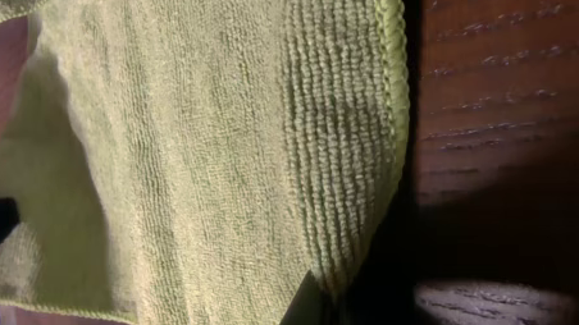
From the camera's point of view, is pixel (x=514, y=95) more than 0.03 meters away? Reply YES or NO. YES
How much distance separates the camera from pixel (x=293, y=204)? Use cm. Approximately 9.0 centimeters.
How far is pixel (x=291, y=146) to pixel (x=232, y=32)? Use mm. ~46 millimeters
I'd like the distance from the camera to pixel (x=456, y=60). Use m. Roughly 0.067 meters.
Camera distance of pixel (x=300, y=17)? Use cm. 8.1 centimeters.
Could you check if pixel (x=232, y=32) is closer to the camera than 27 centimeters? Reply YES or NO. YES
